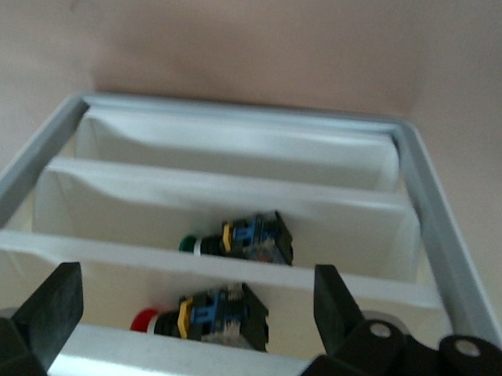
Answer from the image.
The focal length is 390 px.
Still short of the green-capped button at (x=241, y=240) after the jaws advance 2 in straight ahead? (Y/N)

Y

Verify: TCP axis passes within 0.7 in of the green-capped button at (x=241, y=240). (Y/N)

N

